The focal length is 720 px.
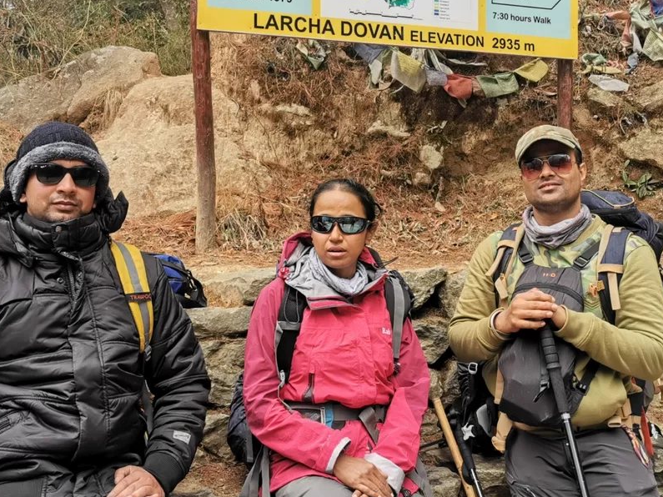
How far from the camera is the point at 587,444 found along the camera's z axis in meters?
3.16

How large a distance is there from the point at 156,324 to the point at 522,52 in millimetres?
3556

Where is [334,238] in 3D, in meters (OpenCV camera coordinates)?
(0.01, -0.05, 3.12)

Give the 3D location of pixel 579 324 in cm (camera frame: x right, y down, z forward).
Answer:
(101, 31, 297)

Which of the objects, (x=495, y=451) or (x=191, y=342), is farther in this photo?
(x=495, y=451)

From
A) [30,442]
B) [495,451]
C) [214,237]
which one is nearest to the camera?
[30,442]

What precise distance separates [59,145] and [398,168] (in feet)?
13.2

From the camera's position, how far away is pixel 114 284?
280 cm

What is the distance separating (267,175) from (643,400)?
3.69m

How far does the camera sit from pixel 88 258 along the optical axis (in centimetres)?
280

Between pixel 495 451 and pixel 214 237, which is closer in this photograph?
pixel 495 451

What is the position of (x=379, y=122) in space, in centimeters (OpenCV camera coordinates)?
(44, -116, 655)

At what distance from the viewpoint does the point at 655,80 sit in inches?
251

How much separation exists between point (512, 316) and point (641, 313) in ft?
1.86

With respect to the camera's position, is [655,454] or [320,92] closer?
[655,454]

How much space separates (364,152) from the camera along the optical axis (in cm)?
648

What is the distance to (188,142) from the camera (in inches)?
253

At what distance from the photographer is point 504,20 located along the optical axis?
201 inches

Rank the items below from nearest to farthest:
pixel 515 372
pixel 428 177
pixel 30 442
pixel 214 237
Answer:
pixel 30 442 < pixel 515 372 < pixel 214 237 < pixel 428 177

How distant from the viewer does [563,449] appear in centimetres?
316

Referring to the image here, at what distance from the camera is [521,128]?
6498 mm

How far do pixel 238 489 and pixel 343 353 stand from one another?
94 cm

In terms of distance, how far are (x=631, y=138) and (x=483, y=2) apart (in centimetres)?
208
